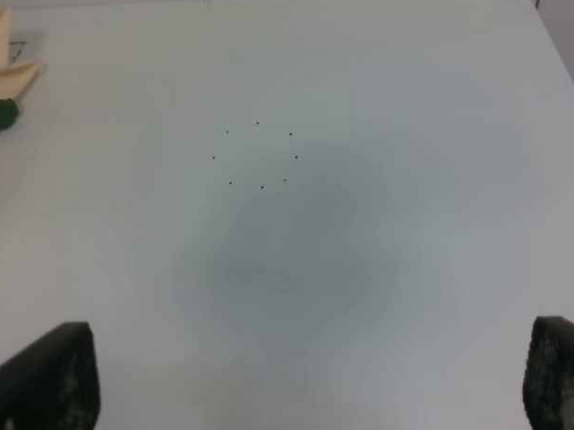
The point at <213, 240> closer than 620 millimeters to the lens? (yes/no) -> yes
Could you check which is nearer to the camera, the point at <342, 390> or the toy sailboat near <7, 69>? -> the point at <342, 390>
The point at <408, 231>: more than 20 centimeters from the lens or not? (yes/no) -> yes
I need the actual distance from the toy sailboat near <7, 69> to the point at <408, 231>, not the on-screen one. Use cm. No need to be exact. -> 44 centimeters
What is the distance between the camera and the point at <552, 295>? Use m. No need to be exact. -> 0.41 meters
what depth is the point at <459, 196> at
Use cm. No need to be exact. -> 47 centimeters
